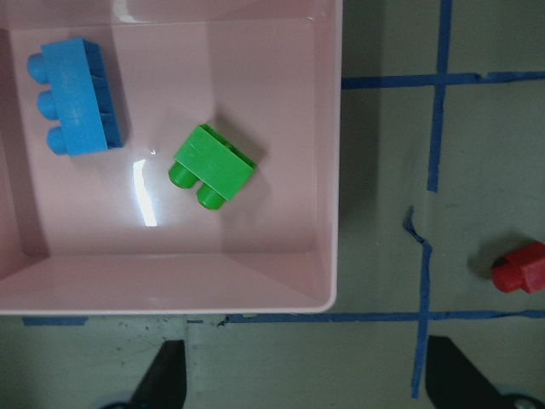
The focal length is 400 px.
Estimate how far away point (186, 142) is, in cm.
34.6
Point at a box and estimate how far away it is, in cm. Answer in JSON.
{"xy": [334, 170], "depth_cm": 27.9}
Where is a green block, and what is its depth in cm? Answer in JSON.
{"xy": [213, 167], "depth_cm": 34.7}
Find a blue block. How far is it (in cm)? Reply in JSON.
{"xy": [77, 95], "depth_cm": 33.7}
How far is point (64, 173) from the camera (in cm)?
38.6
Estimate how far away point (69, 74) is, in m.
0.334
